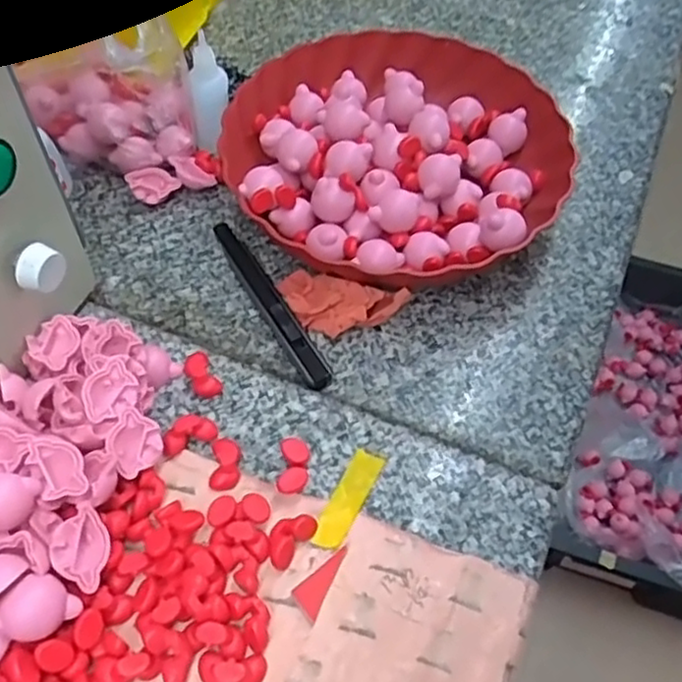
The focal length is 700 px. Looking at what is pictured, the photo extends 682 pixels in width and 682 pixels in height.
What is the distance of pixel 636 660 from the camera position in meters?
1.069

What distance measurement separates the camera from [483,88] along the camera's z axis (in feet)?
1.845

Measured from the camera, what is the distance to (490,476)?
1.313 ft

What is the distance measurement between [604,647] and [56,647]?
0.986 meters

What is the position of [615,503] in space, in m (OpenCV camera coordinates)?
(0.457, 0.271, 1.165)

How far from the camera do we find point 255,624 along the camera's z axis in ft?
1.095

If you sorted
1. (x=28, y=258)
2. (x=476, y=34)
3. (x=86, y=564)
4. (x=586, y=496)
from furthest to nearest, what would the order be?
(x=586, y=496)
(x=476, y=34)
(x=28, y=258)
(x=86, y=564)

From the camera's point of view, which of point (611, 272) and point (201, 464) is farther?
point (611, 272)

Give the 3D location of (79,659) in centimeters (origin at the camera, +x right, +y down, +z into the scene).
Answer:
(-12.0, 14.6, 32.0)

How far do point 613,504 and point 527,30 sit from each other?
0.802 meters

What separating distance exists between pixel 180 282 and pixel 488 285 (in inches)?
8.44

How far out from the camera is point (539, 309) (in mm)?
478

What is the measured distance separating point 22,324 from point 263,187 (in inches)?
6.89

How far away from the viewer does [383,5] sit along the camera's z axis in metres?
0.694

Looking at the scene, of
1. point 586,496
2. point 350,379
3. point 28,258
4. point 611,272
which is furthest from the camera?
point 586,496

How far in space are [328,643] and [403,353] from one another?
186 mm

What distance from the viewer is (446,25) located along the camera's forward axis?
2.224ft

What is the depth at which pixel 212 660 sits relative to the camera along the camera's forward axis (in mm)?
329

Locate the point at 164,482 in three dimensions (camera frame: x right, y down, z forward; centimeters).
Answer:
(-9.8, 7.8, 38.8)

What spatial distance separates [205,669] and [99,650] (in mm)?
51

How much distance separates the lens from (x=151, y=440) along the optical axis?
14.81 inches

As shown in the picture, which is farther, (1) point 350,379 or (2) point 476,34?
(2) point 476,34

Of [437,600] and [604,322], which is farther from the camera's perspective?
[604,322]
